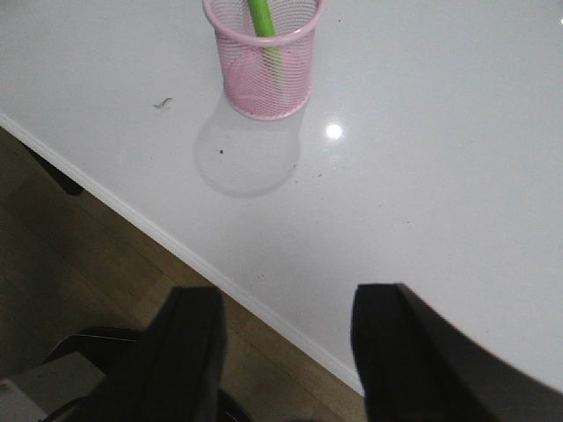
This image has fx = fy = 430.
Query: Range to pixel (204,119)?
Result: Looks like 39.4 cm.
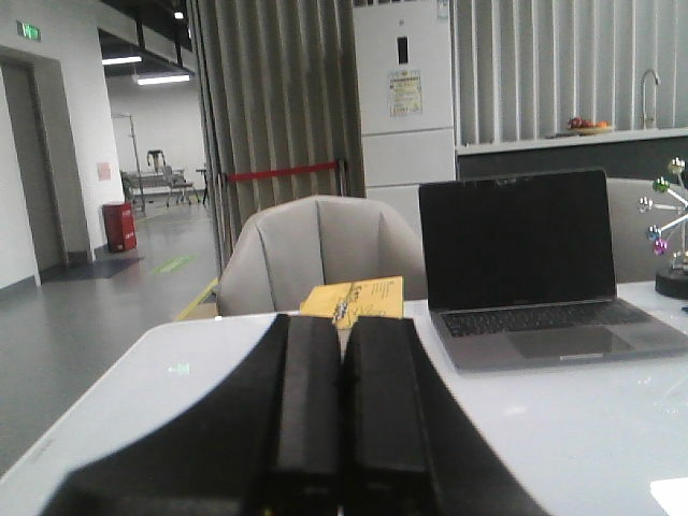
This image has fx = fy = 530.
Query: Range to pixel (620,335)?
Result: Looks like 68.5 cm.
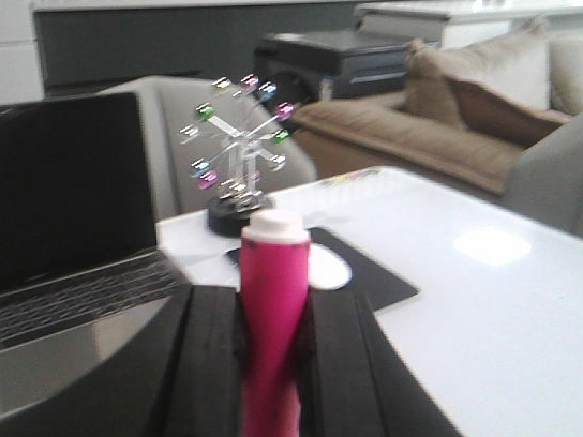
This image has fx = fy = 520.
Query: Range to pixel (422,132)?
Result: Looks like 146.1 cm.
